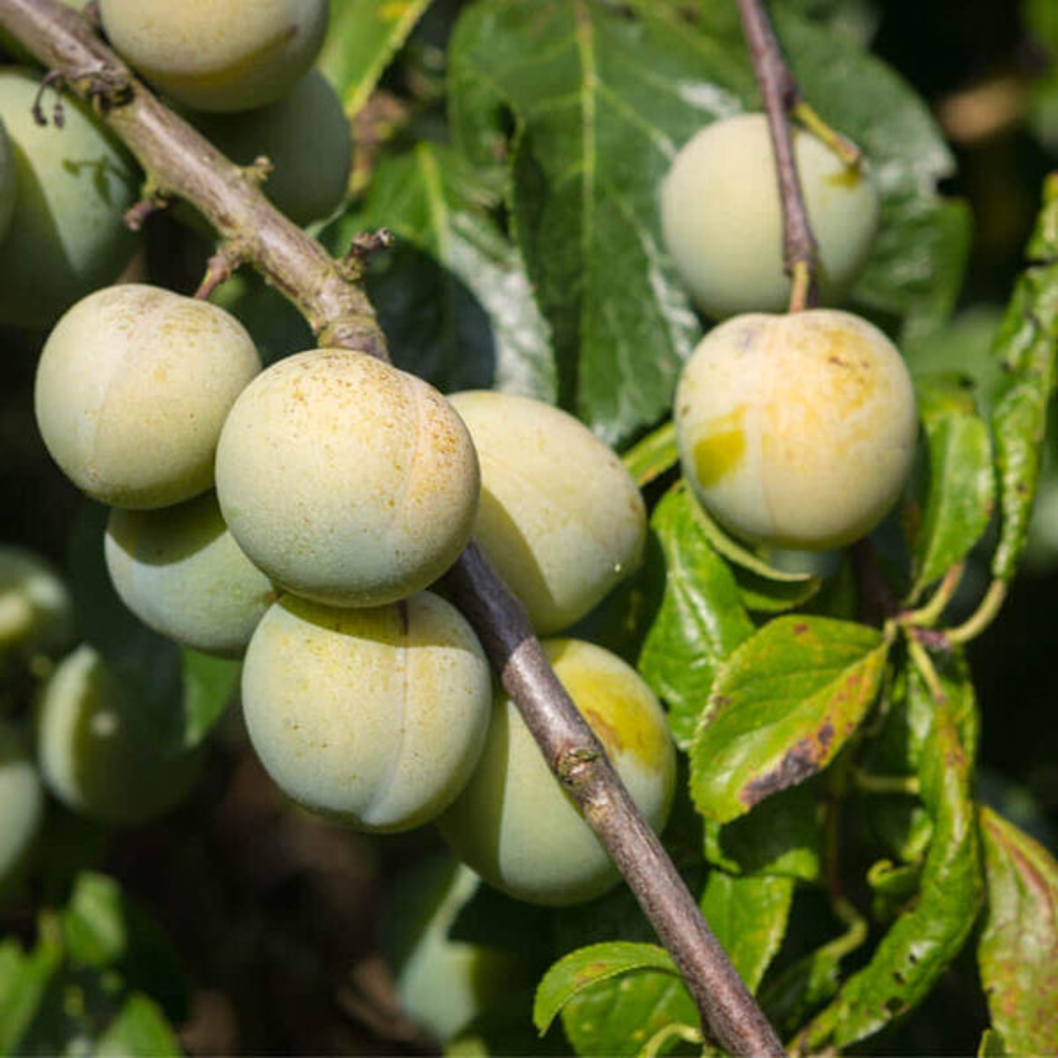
Q1. Is the ripening plum @ (346, 478) more than 1cm in width? True or false?
A1. True.

Q2. Work out how far the shaded leaf @ (935, 898) is from the camera's viewpoint. I need it in centimeters. Digits only.
A2. 30.0

Q3. How long is the brown spot on leaf @ (789, 769), as best you can tell? I need it in centimeters. Digits only.
A3. 1.6

Q4. The plum cluster @ (348, 575) less wide than 20cm? True or false?
A4. True.

Q5. How far would I have to move to get from the ripening plum @ (346, 478) to the plum cluster @ (348, 575) in a straight line? I need it in centimeters. Digits only.
A5. 1.3

Q6. What is the distance between the shaded leaf @ (935, 898) and the brown spot on leaf @ (789, 769), measured point to point? I need it in centimeters. Digits only.
A6. 3.1

Q7. Ignore everything else; how wide is the brown spot on leaf @ (789, 769)? I need it in centimeters. Digits only.
A7. 0.4

